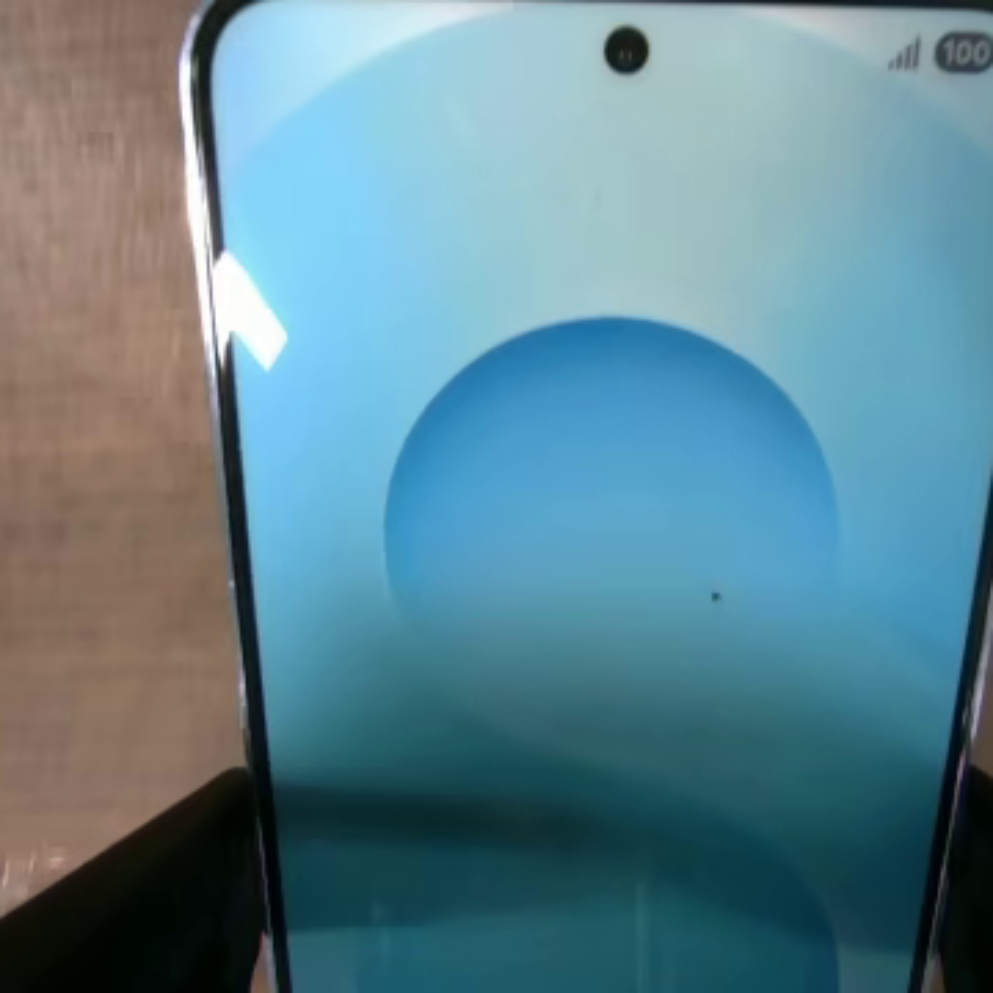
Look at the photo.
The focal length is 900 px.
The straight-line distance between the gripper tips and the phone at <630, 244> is 6 cm.
